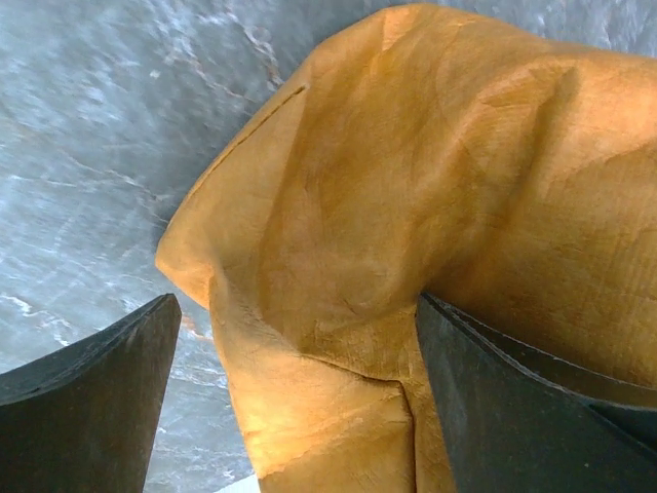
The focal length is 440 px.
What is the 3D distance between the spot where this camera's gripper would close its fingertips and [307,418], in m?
0.043

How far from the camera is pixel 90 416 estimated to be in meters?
0.083

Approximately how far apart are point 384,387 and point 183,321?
4.30 inches

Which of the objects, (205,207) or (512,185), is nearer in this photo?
(512,185)

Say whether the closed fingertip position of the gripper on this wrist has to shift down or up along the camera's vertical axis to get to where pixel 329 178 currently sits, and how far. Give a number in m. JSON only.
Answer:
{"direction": "up", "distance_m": 0.039}

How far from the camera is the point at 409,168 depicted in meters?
0.125

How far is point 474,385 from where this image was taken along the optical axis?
0.098 m

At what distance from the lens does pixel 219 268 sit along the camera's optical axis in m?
0.136

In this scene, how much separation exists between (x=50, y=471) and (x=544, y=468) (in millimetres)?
80

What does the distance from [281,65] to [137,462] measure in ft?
0.403

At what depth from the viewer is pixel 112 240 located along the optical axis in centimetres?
16.1

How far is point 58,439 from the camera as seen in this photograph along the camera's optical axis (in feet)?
0.233

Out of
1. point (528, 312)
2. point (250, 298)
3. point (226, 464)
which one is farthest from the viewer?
point (226, 464)

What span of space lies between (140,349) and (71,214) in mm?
67

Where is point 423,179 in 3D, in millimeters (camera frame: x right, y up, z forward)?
(26, 18, 123)

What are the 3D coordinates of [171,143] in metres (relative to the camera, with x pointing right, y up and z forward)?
(-0.052, 0.035, 0.145)

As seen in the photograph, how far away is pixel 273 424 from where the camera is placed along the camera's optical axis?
0.517ft

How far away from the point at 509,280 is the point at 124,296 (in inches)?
5.86

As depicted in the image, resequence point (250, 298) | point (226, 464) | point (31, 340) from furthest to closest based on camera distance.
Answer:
point (226, 464), point (31, 340), point (250, 298)

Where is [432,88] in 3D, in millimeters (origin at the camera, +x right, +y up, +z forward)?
(28, 43, 123)

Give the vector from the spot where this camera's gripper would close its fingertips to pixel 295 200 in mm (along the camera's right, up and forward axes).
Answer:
(1, 32, -13)

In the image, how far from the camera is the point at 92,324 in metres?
0.185

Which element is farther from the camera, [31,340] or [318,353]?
[31,340]

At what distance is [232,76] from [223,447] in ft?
0.905

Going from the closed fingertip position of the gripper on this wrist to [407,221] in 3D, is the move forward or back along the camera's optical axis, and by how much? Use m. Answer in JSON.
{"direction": "back", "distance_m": 0.022}

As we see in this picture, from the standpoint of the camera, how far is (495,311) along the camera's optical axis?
0.122 metres

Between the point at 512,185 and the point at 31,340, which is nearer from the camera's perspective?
the point at 512,185
